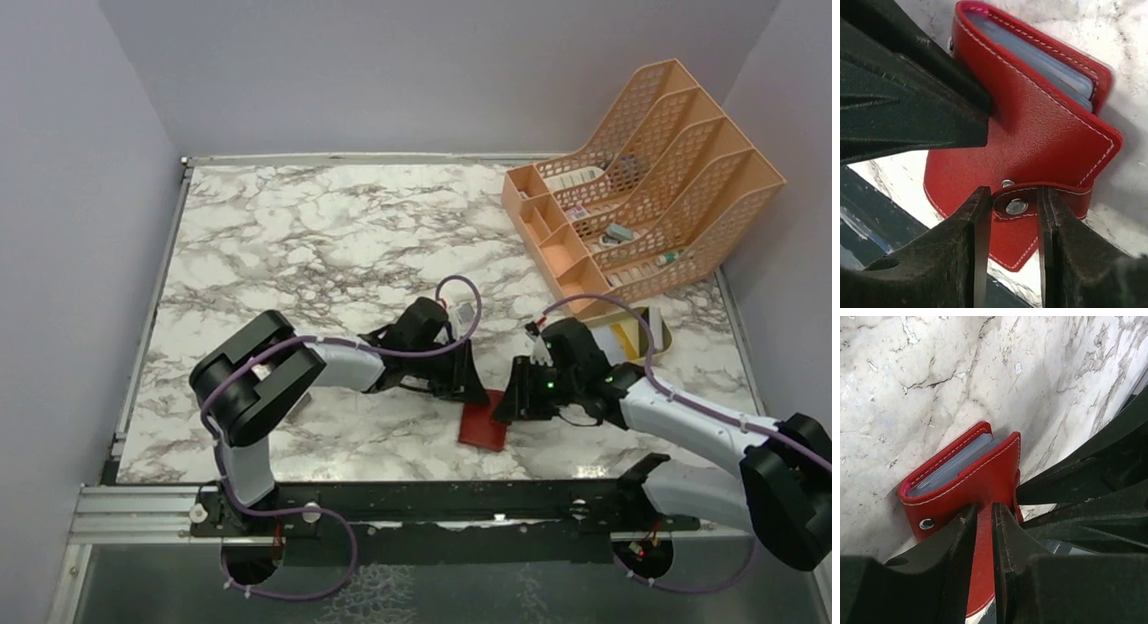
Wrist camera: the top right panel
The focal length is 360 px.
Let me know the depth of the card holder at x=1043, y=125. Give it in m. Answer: It's roughly 0.13m from the lens.
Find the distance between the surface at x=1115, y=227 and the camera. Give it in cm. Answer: 15cm or so.
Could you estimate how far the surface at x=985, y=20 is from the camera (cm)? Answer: About 14cm from the camera.
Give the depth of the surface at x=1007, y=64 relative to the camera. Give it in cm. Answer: About 13cm.
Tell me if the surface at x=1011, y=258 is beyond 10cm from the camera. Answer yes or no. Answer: yes
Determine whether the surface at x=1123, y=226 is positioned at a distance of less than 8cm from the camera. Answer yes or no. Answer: no
